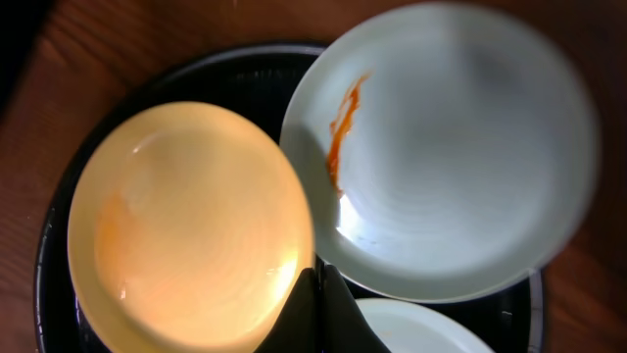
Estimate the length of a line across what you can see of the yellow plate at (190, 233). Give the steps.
True span ≈ 17.1 cm
Opposite edges: (68, 228), (310, 226)
Apparent span = √((310 − 68)² + (228 − 226)²) = 242 px
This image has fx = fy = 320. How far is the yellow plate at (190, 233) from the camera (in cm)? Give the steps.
Distance = focal length × true span / apparent span = 320 × 17.1 / 242 = 22.6 cm
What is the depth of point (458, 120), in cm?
20.7
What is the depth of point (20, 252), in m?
0.26
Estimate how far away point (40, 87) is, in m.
0.26
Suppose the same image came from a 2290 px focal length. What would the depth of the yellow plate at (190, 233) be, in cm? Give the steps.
Distance = focal length × true span / apparent span = 2290 × 17.1 / 242 = 161.8 cm
